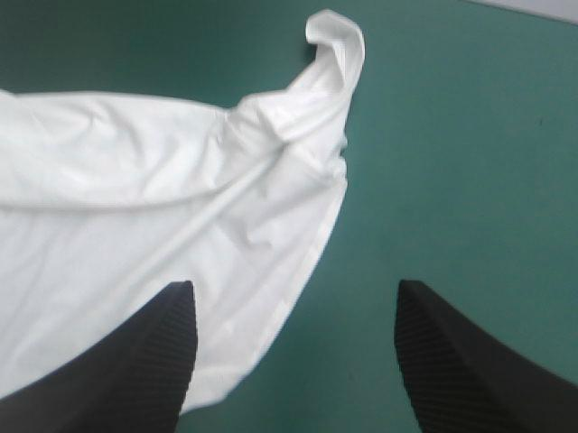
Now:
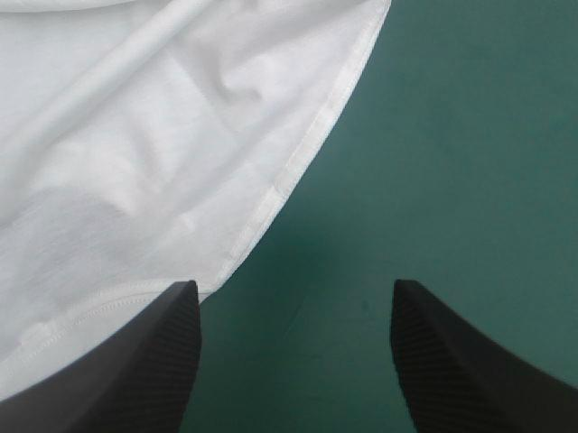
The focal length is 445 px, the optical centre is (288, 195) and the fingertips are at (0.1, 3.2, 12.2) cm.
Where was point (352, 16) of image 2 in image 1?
[324, 194]
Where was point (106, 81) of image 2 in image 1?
[177, 245]
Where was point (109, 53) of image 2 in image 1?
[178, 228]
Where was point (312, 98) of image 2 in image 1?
[303, 243]
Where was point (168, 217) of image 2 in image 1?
[215, 325]
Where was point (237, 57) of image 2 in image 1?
[256, 223]
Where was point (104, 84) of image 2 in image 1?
[176, 246]
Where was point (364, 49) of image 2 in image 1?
[333, 211]
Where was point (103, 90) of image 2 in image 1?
[175, 250]
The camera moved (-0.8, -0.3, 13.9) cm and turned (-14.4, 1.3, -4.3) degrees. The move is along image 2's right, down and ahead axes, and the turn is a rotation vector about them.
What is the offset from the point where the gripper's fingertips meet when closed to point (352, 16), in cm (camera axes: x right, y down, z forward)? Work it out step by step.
Match in image 1: (324, 194)
Lens distortion: small
Without the rotation = (324, 194) rotated by (14.4, -1.3, 4.3) degrees = (319, 82)
Disparity in y = 82 - 16 = 66 px
Pixels from centre = 82 - 195 = -113 px
Depth = (focal length * move down - pixels from centre * move ahead) / disparity = (445 * (-0.3) - (-113) * 13.9) / 66 = (-133.5 - (-1570.7)) / 66 = 1437.2 / 66 = 21.8 cm
Right of the camera = (x - centre x) * depth / focal length = (352 - 288) * 21.8 / 445 = 3.1 cm
Down from the camera = (y - centre y) * depth / focal length = (16 - 195) * 21.8 / 445 = -8.8 cm
Offset = (right, down, depth) - fingertips = (3.1, -8.8, 21.8) - (0.1, 3.2, 12.2) = (3.0, -12.0, 9.6) cm
If I closed now, would that point be between the fingertips? no
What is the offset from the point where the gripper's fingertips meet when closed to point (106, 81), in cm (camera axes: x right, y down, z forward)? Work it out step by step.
Match in image 1: (177, 245)
Lens distortion: small
Without the rotation = (177, 245) rotated by (14.4, -1.3, 4.3) degrees = (166, 124)
Disparity in x = 166 - 106 = 60 px
Pixels from centre = 166 - 288 = -122 px
Depth = (focal length * move right - pixels from centre * move ahead) / disparity = (445 * (-0.8) - (-122) * 13.9) / 60 = (-356 - (-1695.8)) / 60 = 1339.8 / 60 = 22.3 cm
Right of the camera = (x - centre x) * depth / focal length = (106 - 288) * 22.3 / 445 = -9.1 cm
Down from the camera = (y - centre y) * depth / focal length = (81 - 195) * 22.3 / 445 = -5.7 cm
Offset = (right, down, depth) - fingertips = (-9.1, -5.7, 22.3) - (0.1, 3.2, 12.2) = (-9.2, -8.9, 10.1) cm
If I closed now, would that point be between the fingertips? no
